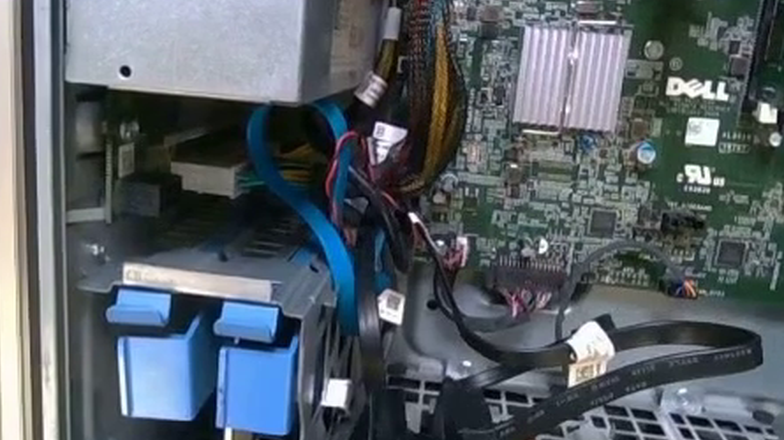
The camera is staying still. Which way should the motherboard at pixel 682,90 move so it's centred from side to side in the photo?
Answer:
left
Is the silver finned heatsink at pixel 573,67 too wide for gripper fingers that max out at 2 centimeters? Reply YES or NO.
Answer:
YES
